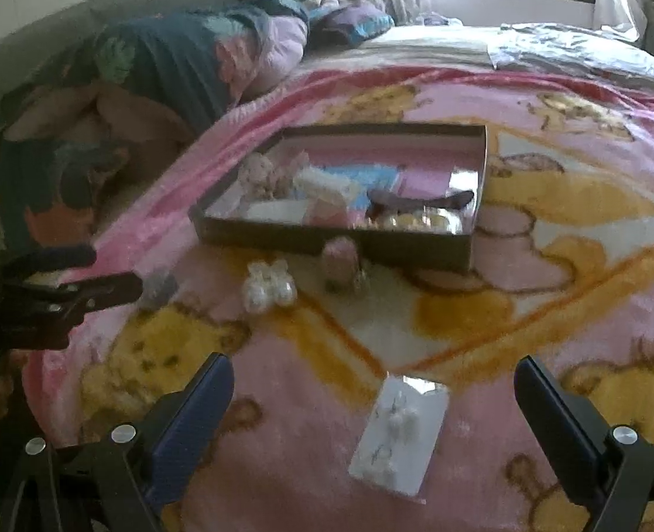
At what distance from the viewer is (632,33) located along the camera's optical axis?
1.399 metres

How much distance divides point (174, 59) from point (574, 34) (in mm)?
1604

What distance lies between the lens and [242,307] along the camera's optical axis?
302 millimetres

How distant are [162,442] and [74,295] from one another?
119mm

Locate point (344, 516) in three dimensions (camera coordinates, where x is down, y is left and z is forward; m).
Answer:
(0.139, -0.005, 0.165)

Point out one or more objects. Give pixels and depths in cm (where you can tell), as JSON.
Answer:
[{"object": "shallow dark box", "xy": [329, 241], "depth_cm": 31.2}, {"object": "pearly white hair clip", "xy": [267, 285], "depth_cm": 28.0}, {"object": "clear earring card", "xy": [401, 429]}]

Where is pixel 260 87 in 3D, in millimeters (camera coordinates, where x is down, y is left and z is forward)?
(-450, 181, 825)

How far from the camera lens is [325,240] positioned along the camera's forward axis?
1.033ft

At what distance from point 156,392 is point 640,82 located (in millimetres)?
1069

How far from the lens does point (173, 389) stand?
0.248 metres

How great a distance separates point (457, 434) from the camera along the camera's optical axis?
0.592 ft

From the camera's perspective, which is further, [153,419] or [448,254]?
[448,254]

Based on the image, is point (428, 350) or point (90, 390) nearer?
point (428, 350)

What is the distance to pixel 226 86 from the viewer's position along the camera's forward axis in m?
0.636

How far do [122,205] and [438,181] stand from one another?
0.546m

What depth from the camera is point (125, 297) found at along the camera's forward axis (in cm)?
18.4

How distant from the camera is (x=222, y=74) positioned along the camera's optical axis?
621 millimetres

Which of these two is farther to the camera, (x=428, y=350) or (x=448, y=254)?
(x=448, y=254)
